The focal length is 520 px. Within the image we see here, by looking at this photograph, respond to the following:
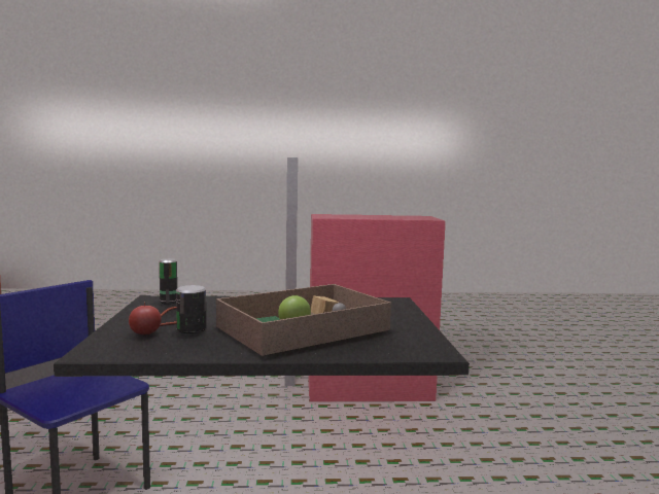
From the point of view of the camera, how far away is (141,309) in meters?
1.29

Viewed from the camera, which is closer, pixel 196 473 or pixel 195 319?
pixel 195 319

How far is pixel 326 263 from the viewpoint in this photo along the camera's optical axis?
117.59 inches

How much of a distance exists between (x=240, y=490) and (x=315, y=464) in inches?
14.91

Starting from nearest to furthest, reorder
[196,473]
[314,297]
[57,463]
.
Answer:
[314,297], [57,463], [196,473]

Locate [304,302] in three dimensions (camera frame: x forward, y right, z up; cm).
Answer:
(129.6, -6.2, -13.6)

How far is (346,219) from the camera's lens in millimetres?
2958

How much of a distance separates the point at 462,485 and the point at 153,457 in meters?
1.43

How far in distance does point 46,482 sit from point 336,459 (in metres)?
1.27

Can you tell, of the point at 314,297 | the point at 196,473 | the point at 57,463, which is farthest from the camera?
the point at 196,473

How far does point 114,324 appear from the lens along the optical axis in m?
1.38

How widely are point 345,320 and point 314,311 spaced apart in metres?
0.21

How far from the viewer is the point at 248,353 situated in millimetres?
1188

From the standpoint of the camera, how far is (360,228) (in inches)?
116.93

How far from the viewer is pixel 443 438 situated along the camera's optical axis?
2.71 meters

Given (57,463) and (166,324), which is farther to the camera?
(57,463)

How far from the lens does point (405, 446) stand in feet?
8.62

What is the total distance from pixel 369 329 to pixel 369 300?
12.0 cm

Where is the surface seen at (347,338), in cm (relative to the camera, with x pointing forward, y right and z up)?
(131.1, 4.5, -22.8)

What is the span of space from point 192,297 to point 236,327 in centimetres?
13.7

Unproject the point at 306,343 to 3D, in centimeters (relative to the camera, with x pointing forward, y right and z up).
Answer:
(124.1, -5.5, -22.8)

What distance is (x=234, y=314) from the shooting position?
128.6 centimetres

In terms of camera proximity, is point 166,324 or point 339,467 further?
point 339,467
